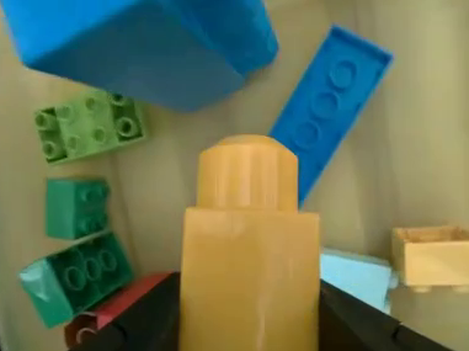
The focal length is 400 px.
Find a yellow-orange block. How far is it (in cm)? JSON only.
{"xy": [249, 293], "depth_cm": 8.8}
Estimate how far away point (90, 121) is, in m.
0.21
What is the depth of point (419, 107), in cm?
19.2
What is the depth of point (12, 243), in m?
0.21
